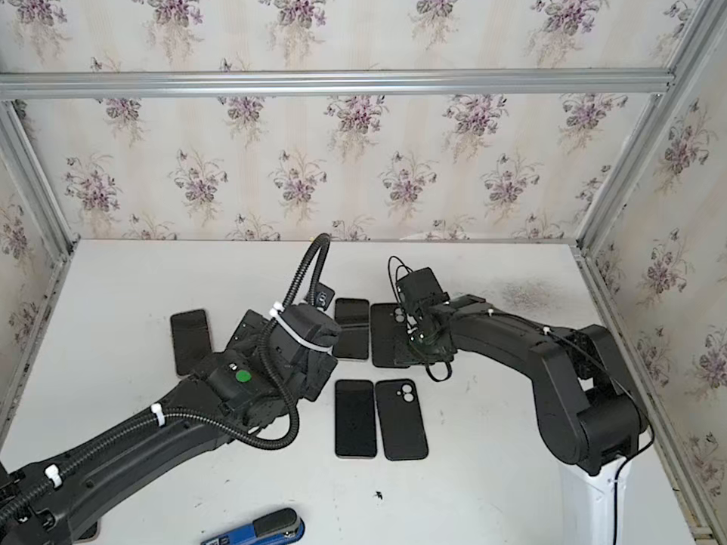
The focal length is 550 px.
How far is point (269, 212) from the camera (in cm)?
123.1
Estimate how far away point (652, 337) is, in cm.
108.7
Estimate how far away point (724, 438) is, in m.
0.909
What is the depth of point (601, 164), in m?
1.171
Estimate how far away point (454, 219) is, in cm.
126.3
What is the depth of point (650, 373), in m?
1.086
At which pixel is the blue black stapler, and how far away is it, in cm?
(284, 525), 78.7 cm
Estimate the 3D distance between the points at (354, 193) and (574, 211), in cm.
50.3
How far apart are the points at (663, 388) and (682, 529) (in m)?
0.288
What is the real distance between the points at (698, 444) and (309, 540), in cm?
69.7
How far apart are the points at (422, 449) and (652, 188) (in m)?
0.690
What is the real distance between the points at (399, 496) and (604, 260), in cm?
75.9
